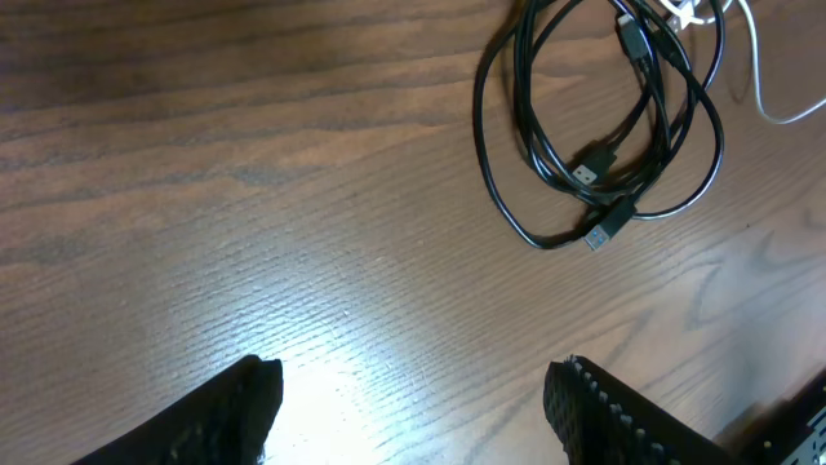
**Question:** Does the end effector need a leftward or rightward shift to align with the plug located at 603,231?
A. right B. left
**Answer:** A. right

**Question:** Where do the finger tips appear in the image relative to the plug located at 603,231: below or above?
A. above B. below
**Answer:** B. below

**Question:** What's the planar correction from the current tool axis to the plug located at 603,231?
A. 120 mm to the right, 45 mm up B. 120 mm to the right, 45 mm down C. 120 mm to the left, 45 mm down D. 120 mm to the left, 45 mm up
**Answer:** B. 120 mm to the right, 45 mm down

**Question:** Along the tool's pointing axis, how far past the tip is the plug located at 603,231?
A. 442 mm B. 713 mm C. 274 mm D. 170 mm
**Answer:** D. 170 mm

